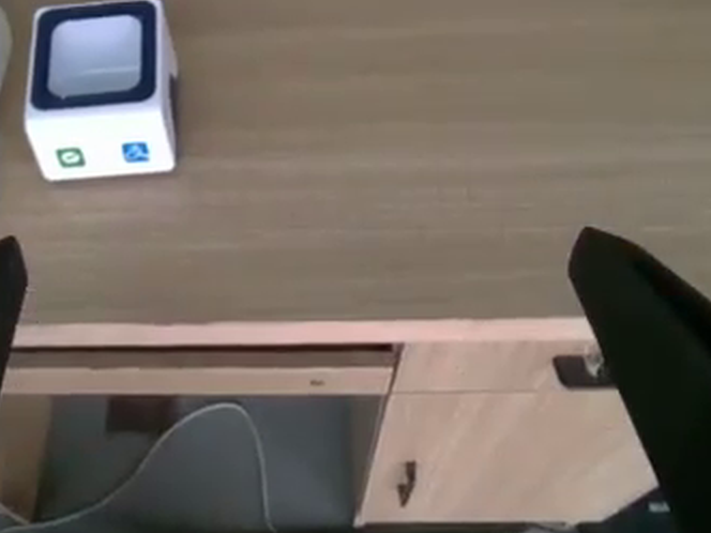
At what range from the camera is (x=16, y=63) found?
0.545 meters

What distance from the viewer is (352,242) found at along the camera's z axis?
0.467 m

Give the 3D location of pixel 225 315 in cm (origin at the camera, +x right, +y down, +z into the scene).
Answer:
(-8.1, 3.1, 43.0)

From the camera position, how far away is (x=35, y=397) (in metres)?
1.057

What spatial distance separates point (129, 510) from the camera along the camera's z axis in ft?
3.406

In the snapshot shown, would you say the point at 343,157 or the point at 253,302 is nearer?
the point at 253,302

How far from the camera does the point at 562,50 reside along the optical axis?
579 mm

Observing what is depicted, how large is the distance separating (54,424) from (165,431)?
0.190 m

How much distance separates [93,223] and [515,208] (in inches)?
11.19

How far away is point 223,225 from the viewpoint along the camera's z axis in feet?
1.537

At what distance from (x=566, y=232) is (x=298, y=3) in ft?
0.970

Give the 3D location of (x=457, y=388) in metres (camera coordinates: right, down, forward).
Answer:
(0.078, 0.098, 0.577)

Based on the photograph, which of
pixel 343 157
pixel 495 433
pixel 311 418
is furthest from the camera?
pixel 311 418

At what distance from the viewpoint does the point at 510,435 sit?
0.683m

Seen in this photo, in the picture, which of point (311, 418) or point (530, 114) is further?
point (311, 418)

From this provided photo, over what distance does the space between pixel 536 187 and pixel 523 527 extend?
2.493ft

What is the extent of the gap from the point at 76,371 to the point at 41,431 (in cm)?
66.4

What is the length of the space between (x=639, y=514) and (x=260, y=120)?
882 mm

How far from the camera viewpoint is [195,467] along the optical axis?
42.62 inches

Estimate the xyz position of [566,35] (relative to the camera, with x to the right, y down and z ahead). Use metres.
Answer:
(0.160, -0.180, 0.588)

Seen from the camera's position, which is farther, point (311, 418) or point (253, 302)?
point (311, 418)

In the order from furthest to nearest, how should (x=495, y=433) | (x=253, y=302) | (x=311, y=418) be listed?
(x=311, y=418) → (x=495, y=433) → (x=253, y=302)

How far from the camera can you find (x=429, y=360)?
52.3 cm
